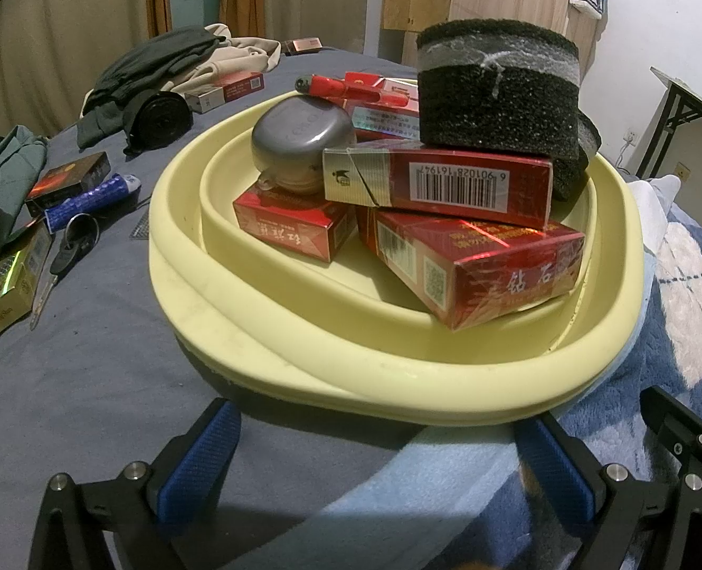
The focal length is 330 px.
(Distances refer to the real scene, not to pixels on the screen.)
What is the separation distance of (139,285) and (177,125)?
0.197 meters

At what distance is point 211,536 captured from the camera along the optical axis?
7.6 cm

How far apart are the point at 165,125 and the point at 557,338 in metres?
0.338

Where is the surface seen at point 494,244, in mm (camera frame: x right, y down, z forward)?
(41, -12, 86)

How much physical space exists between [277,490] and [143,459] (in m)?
0.057

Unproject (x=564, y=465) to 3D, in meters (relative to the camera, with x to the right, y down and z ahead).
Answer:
(0.057, 0.047, 0.063)

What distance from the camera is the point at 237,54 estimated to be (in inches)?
13.58

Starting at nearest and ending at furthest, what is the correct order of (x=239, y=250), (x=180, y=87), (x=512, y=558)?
(x=512, y=558) → (x=239, y=250) → (x=180, y=87)

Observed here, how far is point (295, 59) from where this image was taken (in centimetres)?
44.2

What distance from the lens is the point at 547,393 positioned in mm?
67

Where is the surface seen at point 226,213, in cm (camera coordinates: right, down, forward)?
(-6.5, -3.8, 15.8)

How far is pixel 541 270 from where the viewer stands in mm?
88

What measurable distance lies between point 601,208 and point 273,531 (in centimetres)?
22.3

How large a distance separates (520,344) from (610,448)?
0.054 m

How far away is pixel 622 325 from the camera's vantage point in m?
0.077

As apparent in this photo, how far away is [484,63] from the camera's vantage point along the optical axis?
78 mm

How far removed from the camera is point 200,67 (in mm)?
316

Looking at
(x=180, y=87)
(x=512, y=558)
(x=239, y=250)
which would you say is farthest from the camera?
(x=180, y=87)

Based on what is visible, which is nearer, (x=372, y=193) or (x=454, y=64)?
(x=454, y=64)

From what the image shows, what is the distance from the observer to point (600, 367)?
0.226ft

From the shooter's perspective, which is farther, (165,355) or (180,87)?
(180,87)

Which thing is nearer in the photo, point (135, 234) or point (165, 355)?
point (165, 355)

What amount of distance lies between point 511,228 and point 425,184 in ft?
0.102
